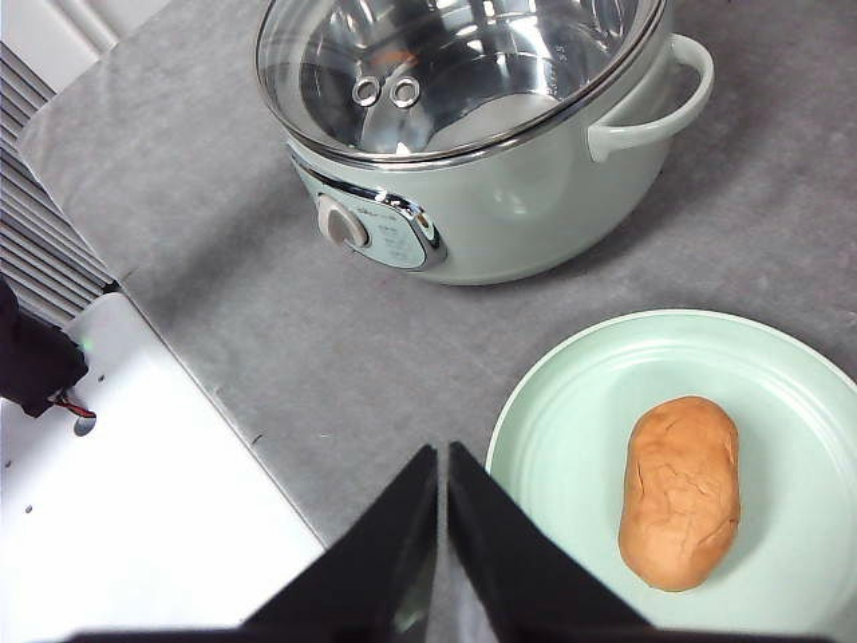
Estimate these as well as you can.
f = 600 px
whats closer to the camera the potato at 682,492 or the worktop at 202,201 potato
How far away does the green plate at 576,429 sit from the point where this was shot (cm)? 34.9
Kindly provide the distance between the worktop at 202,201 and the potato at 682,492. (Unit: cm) 46.3
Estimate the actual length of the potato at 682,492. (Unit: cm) 9.0
